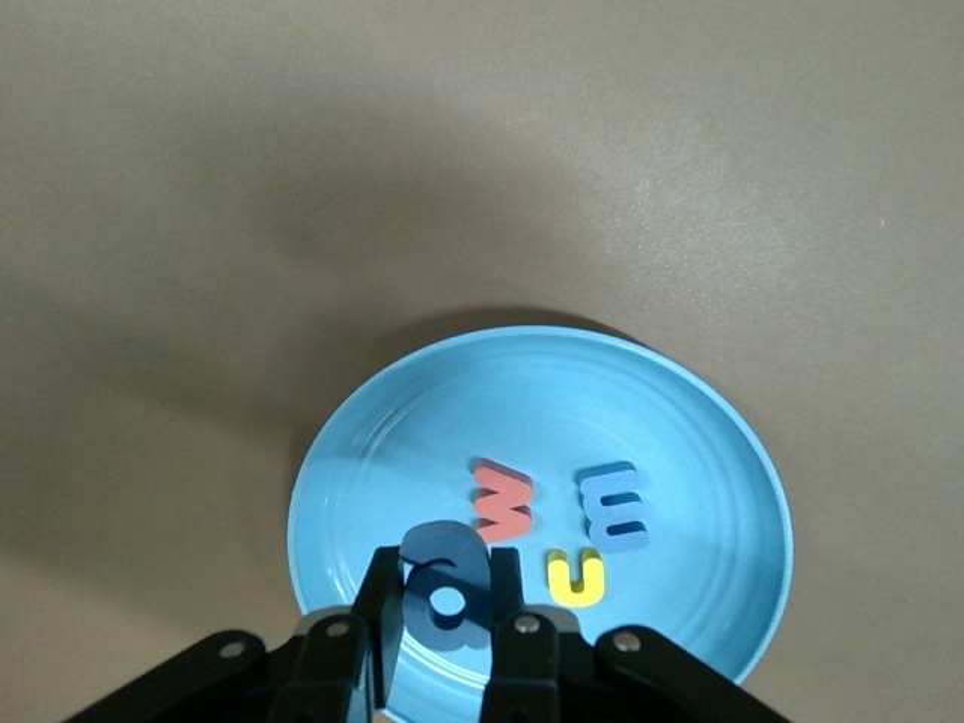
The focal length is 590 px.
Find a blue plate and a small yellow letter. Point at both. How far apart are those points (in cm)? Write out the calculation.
Blue plate: at (550, 402), depth ≈ 22.9 cm
Small yellow letter: at (583, 594), depth ≈ 24.4 cm
Offset across the image ≈ 8.3 cm
Depth offset = 24.4 - 22.9 = 1.5 cm
Total distance = √(offset across the image² + depth offset²) = √(8.3² + 1.5²) = 8.4 cm
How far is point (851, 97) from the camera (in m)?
0.197
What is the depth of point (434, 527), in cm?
15.0
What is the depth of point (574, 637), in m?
0.120
